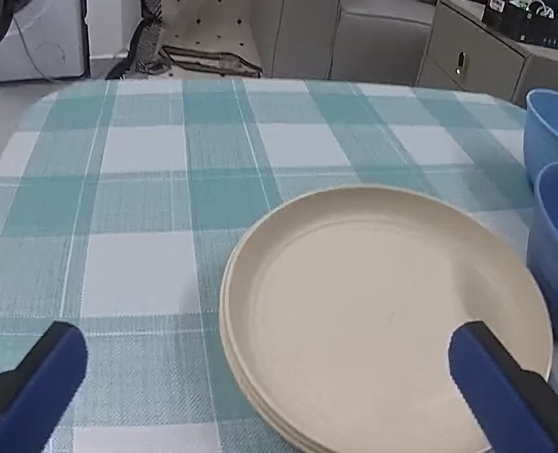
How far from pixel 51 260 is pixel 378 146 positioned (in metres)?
0.326

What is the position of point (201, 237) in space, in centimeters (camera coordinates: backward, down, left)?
(-31.0, 0.8, 5.6)

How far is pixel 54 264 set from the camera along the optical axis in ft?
0.887

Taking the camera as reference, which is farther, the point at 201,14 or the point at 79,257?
the point at 201,14

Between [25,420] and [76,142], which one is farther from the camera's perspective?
[76,142]

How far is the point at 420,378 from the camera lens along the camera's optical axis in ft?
0.780

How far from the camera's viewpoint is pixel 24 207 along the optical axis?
30.5 centimetres

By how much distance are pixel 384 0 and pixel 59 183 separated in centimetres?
145.5

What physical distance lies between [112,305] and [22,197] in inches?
5.61

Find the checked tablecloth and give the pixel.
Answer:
(145, 182)

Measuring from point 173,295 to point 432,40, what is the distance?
3.634 ft

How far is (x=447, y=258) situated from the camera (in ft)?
0.974

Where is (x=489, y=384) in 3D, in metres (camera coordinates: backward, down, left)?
(-0.088, 0.038, -0.049)

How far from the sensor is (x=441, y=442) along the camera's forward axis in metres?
0.201

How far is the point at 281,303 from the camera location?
0.861ft

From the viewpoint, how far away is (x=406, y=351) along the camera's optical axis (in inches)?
9.88

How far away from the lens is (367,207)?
30.9 centimetres
